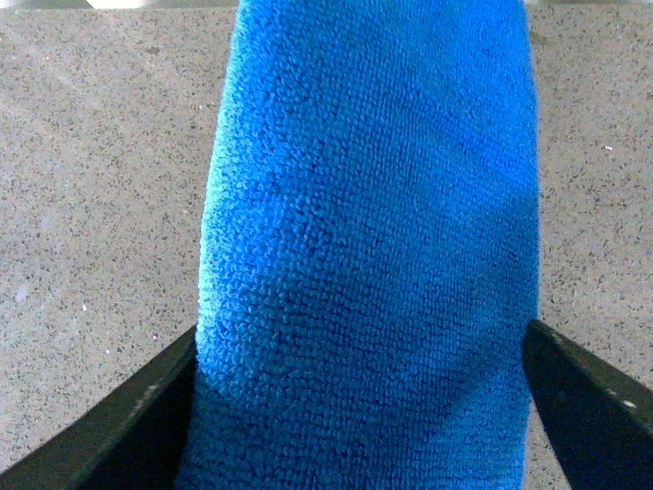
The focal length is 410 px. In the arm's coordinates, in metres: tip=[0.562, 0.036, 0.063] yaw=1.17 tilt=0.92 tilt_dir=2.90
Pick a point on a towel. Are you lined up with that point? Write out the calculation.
Towel: at (368, 260)
Going straight down, the gripper lands at: (361, 336)
Offset right in the picture: about 0.004 m
Offset up in the picture: about 0.013 m
Picture right, in the arm's axes = (cos(yaw), sin(yaw)) = (cos(1.17), sin(1.17)) = (0.390, 0.921)
Picture up, in the arm's axes = (-sin(yaw), cos(yaw)) = (-0.921, 0.390)
Move = offset right * picture right + offset up * picture up = 0.004 * (0.390, 0.921) + 0.013 * (-0.921, 0.390) = (-0.010, 0.009) m
Target = tip + move = (0.562, 0.036) + (-0.010, 0.009) = (0.552, 0.045) m
Distance to move = sqrt((-0.010)^2 + 0.009^2) = 0.013 m
Lined up (within 0.02 m)? 0.013 < 0.02, so yes
